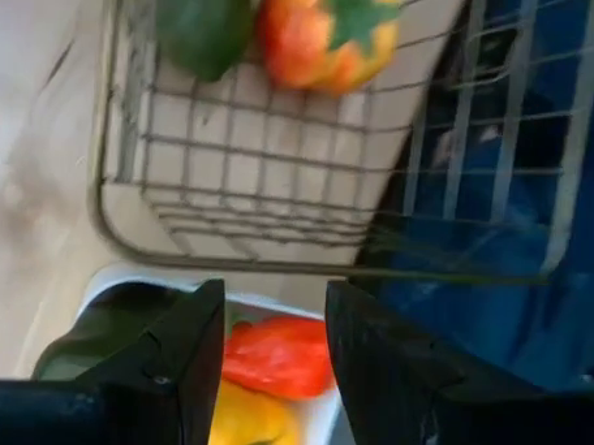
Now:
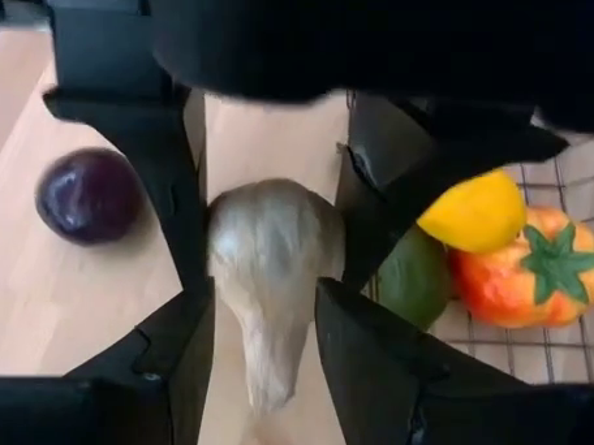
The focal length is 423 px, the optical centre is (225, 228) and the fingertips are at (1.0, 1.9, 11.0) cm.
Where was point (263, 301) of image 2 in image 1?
out of view
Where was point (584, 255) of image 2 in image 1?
[381, 8]
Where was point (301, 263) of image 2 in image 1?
out of view
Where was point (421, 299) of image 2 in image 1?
[218, 32]
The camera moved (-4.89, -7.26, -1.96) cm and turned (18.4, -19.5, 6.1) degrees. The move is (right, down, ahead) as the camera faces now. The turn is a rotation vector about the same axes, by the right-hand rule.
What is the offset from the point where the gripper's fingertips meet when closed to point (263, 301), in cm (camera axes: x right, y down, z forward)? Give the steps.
In image 1: out of view, so can't triangulate
Depth by eye: about 11.8 cm
Right of the camera = (x - centre x) * depth / focal length = (263 - 225) * 11.8 / 423 = 1.1 cm
Down from the camera = (y - centre y) * depth / focal length = (301 - 228) * 11.8 / 423 = 2.0 cm
Offset = (right, down, depth) - fingertips = (1.1, 2.0, 11.8) - (1.0, 1.9, 11.0) = (0.1, 0.1, 0.8) cm
Between the fingers? maybe
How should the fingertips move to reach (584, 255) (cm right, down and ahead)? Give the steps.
In image 1: (381, 8)
Lens distortion: small
Corrected for the turn = (381, 8) rotated by (-18.4, 19.5, -6.1) degrees = (522, 113)
Shift in y = 113 - 255 = -142 px
Pixels from centre = 113 - 228 = -115 px
Depth = (focal length * move down - pixels from centre * move ahead) / shift = (423 * (-7.26) - (-115) * (-1.96)) / (-142) = (-3070.98 - 225.4) / (-142) = -3296.38 / (-142) = 23.2 cm
Right of the camera: about 20.0 cm
Down from the camera: about 1.5 cm
Offset = (right, down, depth) - fingertips = (20.0, 1.5, 23.2) - (1.0, 1.9, 11.0) = (19.0, -0.4, 12.2) cm
Between the fingers? no
